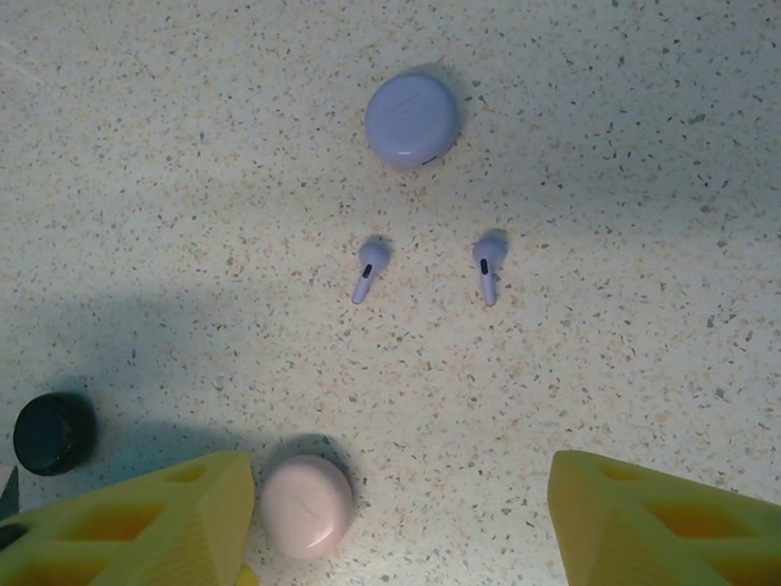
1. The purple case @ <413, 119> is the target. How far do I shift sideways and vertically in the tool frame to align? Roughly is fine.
right by 0.01 m; up by 0.05 m
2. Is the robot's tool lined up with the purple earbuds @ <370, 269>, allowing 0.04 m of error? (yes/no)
yes
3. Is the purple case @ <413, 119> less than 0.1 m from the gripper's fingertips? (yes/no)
no
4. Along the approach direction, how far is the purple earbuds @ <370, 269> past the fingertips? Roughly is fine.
0.16 m
